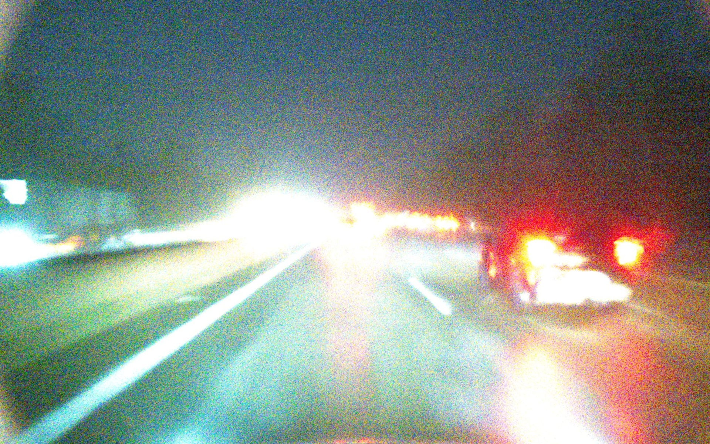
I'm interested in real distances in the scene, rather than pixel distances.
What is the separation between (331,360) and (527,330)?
3499 millimetres

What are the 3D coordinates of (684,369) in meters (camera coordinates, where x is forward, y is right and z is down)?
(6.53, 3.54, 1.57)

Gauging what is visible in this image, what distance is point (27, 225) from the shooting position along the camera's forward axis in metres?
30.3

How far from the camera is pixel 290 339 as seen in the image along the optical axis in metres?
7.97

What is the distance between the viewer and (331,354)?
276 inches

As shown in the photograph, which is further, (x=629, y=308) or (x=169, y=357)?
(x=629, y=308)

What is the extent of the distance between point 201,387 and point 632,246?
5961mm

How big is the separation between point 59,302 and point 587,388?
610 centimetres

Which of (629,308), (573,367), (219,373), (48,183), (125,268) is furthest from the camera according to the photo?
(48,183)

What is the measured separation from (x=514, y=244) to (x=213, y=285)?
7.36 metres

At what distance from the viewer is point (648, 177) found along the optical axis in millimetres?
50308

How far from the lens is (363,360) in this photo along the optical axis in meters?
6.55

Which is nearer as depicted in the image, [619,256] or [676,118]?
[619,256]

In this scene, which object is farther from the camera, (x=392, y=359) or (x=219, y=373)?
(x=392, y=359)

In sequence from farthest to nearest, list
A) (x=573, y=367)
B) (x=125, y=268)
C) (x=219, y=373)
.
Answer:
(x=125, y=268), (x=573, y=367), (x=219, y=373)

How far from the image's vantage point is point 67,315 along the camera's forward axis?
7617mm

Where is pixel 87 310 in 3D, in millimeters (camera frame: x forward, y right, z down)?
(8090, -3704, 1196)

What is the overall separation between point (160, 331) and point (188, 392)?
3.13 meters

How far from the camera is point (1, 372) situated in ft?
18.8

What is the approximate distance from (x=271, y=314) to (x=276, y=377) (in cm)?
386

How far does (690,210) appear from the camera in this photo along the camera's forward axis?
51.0 metres

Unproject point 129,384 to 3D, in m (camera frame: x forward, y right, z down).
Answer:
(5.62, -2.17, 1.49)

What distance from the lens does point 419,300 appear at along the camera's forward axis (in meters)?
11.9
